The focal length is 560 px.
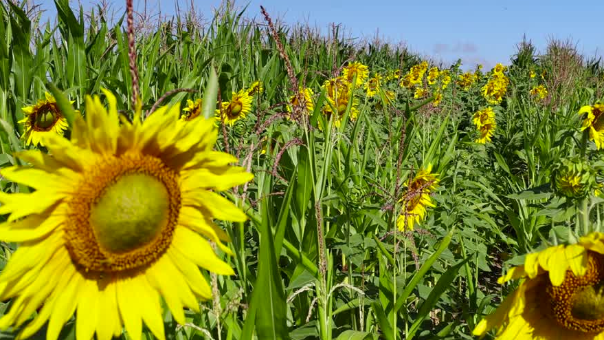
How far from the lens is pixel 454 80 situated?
6294 millimetres

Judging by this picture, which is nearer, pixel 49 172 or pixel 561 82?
pixel 49 172

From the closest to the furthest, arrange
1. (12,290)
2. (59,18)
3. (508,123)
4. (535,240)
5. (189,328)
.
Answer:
(12,290)
(189,328)
(535,240)
(59,18)
(508,123)

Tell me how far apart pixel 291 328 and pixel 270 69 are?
13.3ft

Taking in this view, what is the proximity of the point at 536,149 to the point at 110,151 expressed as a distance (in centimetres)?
423

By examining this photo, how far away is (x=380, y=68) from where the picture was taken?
10.7m

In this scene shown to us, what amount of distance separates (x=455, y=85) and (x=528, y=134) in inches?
78.6

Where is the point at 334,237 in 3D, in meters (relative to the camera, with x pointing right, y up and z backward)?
(0.14, -0.28, -2.36)

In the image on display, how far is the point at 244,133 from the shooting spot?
11.2ft

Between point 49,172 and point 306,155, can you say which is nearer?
point 49,172

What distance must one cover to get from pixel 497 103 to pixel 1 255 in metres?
5.79

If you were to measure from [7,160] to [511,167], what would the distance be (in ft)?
12.6

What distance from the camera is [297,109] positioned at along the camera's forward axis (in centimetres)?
195

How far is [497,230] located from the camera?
9.43ft

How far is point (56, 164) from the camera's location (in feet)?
2.78

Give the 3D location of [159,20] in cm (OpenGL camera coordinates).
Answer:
(-129, 136, -507)

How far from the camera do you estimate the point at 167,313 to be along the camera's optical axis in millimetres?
1259

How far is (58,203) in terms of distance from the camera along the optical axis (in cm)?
88

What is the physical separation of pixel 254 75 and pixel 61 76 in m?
2.72

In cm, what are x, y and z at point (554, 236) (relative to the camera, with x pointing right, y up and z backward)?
(50, -13, -109)

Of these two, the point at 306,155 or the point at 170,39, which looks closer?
the point at 306,155

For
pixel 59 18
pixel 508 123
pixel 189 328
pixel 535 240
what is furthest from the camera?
pixel 508 123

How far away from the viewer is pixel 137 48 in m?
4.52
